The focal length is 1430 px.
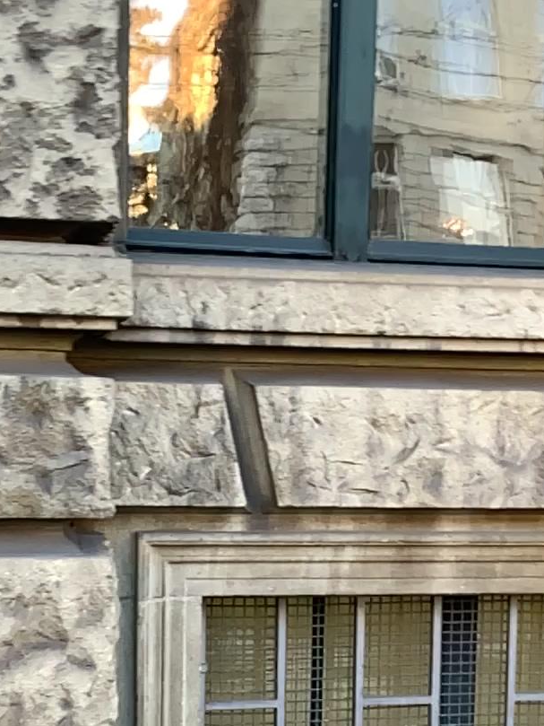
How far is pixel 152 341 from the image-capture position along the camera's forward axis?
2.69m

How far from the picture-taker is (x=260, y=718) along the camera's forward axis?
303 centimetres

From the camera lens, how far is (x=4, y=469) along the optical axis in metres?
2.45

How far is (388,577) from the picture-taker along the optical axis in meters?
2.97

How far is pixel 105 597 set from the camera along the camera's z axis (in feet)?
8.47

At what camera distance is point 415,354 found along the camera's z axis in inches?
114

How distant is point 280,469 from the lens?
113 inches
